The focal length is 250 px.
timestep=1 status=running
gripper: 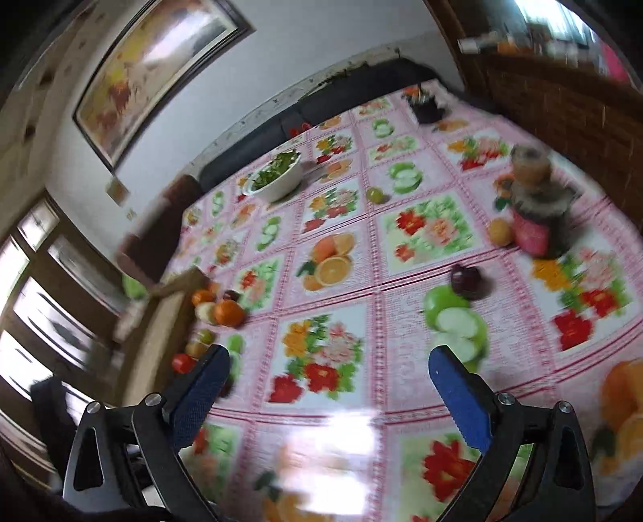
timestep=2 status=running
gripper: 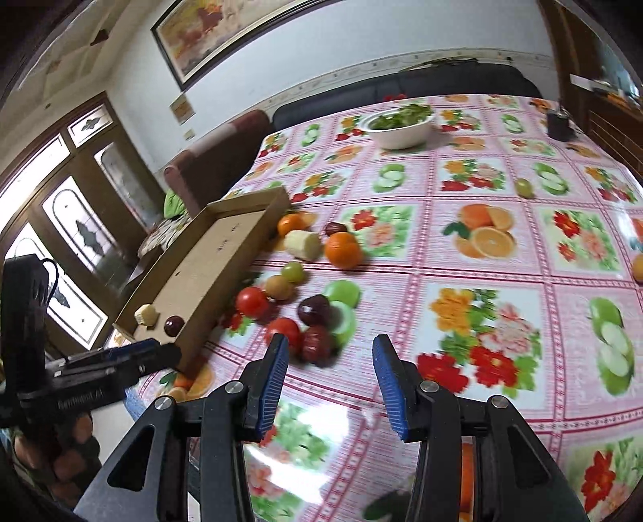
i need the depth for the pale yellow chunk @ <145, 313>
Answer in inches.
11.0 in
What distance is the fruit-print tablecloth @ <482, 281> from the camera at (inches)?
6.9 in
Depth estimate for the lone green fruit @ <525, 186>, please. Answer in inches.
8.1 in
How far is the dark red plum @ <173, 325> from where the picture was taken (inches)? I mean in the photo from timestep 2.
9.5 in
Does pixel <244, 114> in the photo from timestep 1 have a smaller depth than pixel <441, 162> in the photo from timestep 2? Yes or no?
no
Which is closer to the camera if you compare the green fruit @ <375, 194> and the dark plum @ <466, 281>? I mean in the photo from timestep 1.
the dark plum
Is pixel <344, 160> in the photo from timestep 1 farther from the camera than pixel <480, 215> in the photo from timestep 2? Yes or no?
yes
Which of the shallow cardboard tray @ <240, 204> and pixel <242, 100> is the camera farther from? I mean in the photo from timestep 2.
pixel <242, 100>
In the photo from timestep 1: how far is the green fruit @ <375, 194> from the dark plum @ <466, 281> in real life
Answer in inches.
7.5 in
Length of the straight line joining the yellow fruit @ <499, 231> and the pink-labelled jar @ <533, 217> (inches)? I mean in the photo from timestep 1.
1.7 in
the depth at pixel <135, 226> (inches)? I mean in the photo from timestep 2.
95.5 in
